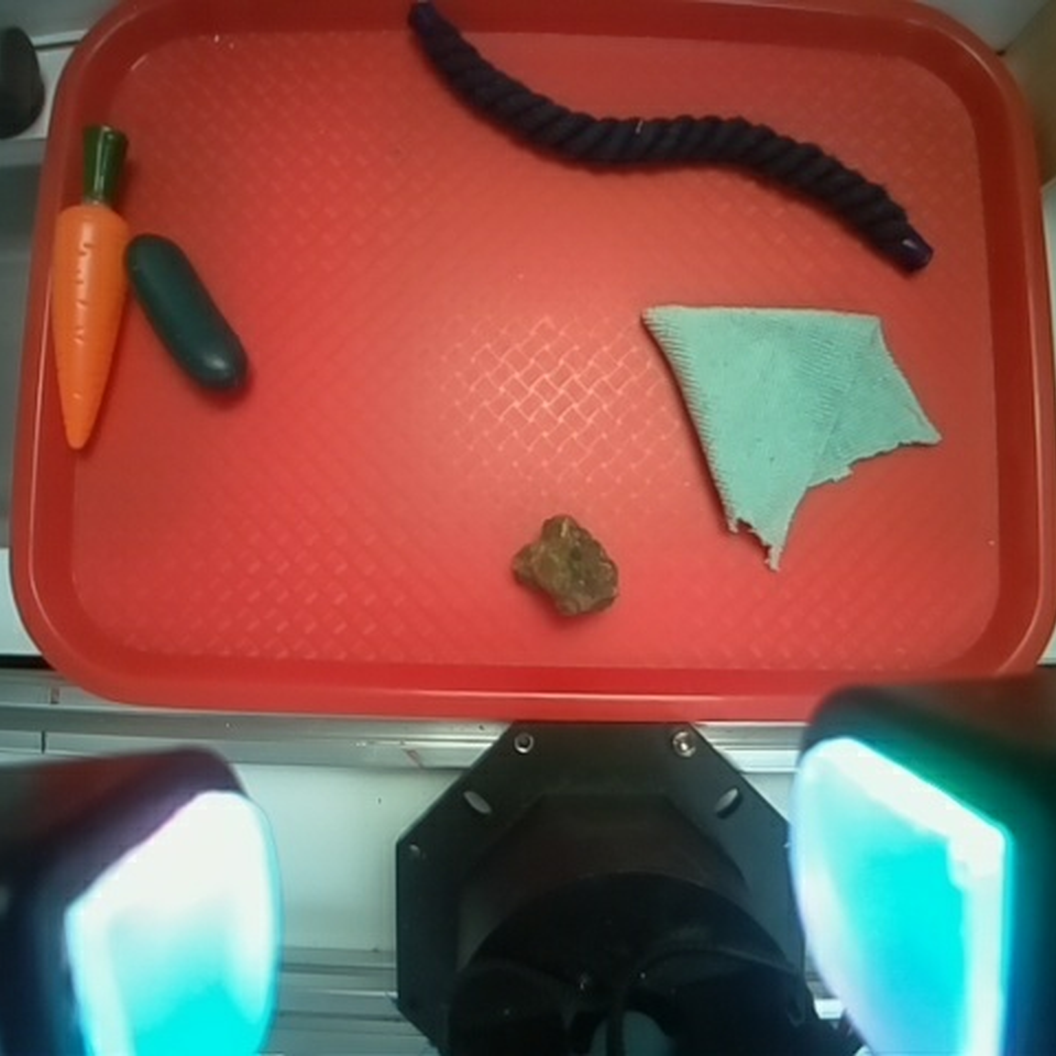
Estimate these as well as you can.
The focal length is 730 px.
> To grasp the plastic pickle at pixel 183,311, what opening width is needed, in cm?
About 2.4 cm, judging by the image.
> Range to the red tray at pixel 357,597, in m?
Close to 0.279 m.
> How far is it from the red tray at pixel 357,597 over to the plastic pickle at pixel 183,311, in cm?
Estimated: 12.5 cm.
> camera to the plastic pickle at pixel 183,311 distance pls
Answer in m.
It's 0.265 m away.
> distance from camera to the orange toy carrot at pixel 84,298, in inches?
Its depth is about 10.4 in.
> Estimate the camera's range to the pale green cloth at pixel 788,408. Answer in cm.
Roughly 28.1 cm.
